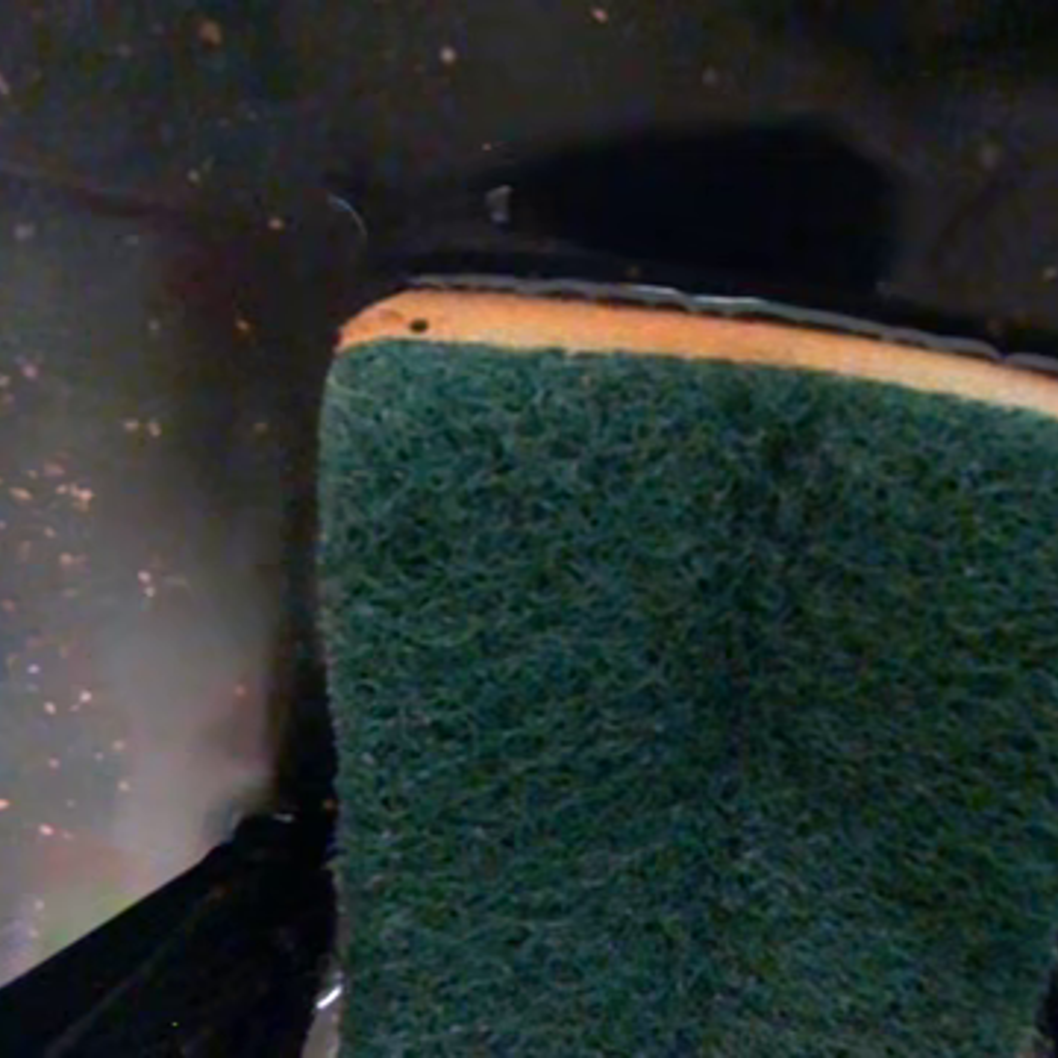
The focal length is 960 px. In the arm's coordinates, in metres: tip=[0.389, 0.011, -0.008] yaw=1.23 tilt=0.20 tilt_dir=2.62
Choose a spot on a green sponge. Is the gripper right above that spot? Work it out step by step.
Green sponge: pixel (742, 706)
Going straight down, the gripper lands at: (653, 869)
Error right in the image ≈ 0.006 m
Error up in the image ≈ 0.024 m
Image right, in the arm's axes = (cos(yaw), sin(yaw)) = (cos(1.23), sin(1.23)) = (0.334, 0.942)
Image up, in the arm's axes = (-sin(yaw), cos(yaw)) = (-0.942, 0.334)
Move = error right * image right + error up * image up = 0.006 * (0.334, 0.942) + 0.024 * (-0.942, 0.334) = (-0.021, 0.014) m
Goal = tip + move = (0.389, 0.011) + (-0.021, 0.014) = (0.368, 0.025) m
Distance to move = sqrt((-0.021)^2 + 0.014^2) = 0.025 m
Lined up (within 0.02 m)? 0.025 >= 0.02, so no
